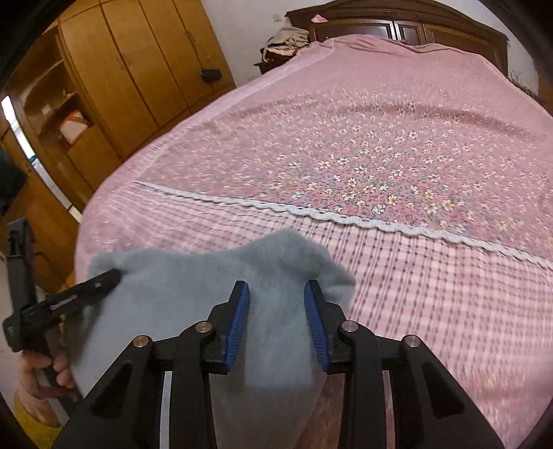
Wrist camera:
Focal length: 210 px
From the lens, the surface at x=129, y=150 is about 140.5 centimetres away.
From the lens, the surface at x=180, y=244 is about 20.1 centimetres away.
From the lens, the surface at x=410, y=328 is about 10.2 centimetres away.
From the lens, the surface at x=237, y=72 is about 206.9 centimetres away.
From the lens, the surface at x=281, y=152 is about 25.0 centimetres away.
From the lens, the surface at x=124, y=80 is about 107.9 centimetres away.
